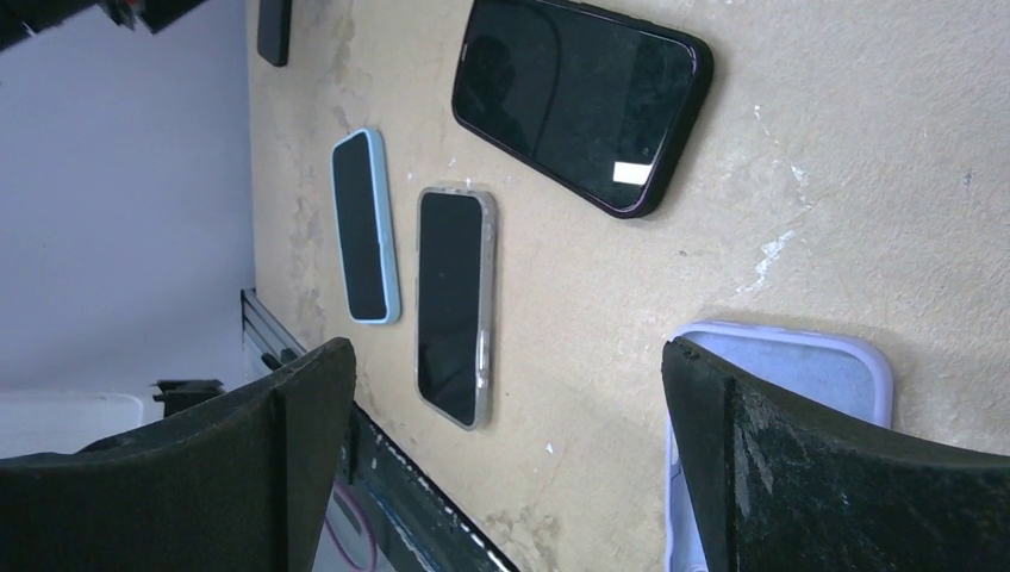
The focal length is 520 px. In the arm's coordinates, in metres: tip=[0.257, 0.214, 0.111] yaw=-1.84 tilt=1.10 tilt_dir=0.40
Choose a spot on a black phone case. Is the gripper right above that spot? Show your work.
Black phone case: at (671, 149)
Going straight down, the gripper lands at: (698, 311)
Offset right in the image ≈ -0.007 m
Offset up in the image ≈ 0.064 m
Image right, in the arm's axes = (cos(yaw), sin(yaw)) = (cos(-1.84), sin(-1.84)) = (-0.266, -0.964)
Image up, in the arm's axes = (-sin(yaw), cos(yaw)) = (0.964, -0.266)
Move = offset right × image right + offset up × image up = -0.007 × (-0.266, -0.964) + 0.064 × (0.964, -0.266) = (0.064, -0.010) m
New position = tip + move = (0.257, 0.214) + (0.064, -0.010) = (0.321, 0.204) m
Distance to move = √(0.064² + (-0.010)²) = 0.065 m
Lined up (within 0.02 m)? 0.065 ≥ 0.02, so no
